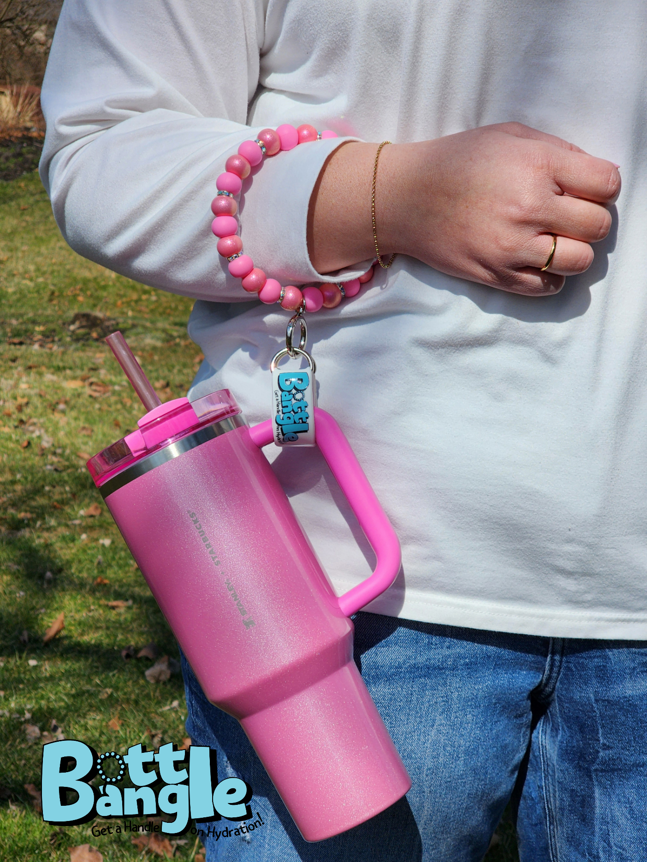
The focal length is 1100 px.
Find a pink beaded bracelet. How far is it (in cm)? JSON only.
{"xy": [235, 244], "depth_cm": 61.3}
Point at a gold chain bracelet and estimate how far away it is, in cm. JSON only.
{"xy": [373, 209], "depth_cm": 59.9}
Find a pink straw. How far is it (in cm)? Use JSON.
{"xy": [133, 371], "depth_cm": 63.7}
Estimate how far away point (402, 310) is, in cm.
61.9
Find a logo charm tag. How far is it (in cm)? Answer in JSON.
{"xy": [293, 407], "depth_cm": 61.3}
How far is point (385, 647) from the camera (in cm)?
65.2
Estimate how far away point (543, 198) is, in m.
0.569
